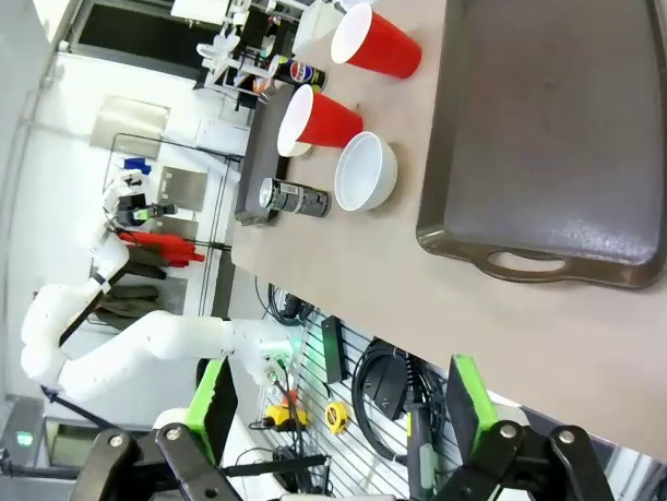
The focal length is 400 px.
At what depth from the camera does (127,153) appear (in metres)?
3.293

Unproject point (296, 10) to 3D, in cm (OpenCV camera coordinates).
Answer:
(-26.9, -176.5, 253.1)

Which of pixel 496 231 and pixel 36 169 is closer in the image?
pixel 496 231

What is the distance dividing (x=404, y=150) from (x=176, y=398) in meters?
4.019

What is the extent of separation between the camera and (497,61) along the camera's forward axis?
0.395 meters

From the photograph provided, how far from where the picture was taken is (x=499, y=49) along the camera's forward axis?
39.3 centimetres

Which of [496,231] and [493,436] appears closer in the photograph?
[493,436]

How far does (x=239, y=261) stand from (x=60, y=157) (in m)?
3.042

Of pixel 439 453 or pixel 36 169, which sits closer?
pixel 439 453

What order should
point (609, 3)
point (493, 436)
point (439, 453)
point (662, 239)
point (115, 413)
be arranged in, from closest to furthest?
point (493, 436) < point (662, 239) < point (609, 3) < point (439, 453) < point (115, 413)

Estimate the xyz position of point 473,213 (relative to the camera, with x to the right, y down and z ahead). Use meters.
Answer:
(0.152, -0.041, 0.412)

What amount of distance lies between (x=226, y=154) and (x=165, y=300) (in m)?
1.627

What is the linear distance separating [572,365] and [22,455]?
396.0 centimetres

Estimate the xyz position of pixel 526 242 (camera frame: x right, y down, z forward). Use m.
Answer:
(0.185, -0.008, 0.348)

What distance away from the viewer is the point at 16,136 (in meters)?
2.521

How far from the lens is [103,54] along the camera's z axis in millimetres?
2945

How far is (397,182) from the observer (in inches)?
21.12

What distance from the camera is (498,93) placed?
1.284 feet

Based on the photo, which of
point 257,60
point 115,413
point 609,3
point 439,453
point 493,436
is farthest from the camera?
point 115,413

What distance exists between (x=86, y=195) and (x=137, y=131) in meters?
0.768

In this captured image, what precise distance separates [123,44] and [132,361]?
3.470 metres

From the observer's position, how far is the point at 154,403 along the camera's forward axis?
3613mm

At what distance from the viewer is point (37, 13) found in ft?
6.537
